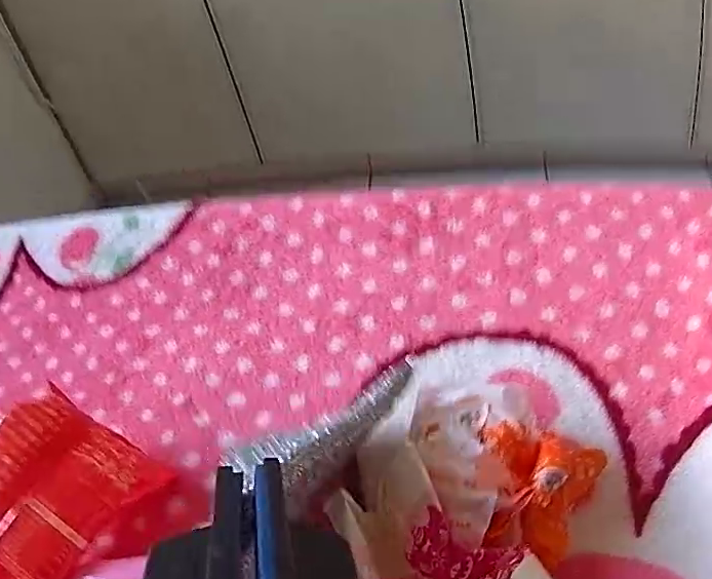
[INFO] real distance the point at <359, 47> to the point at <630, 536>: 90 cm.
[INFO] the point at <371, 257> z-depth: 31 cm.
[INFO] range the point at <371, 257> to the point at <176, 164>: 95 cm.
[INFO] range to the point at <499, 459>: 19 cm.
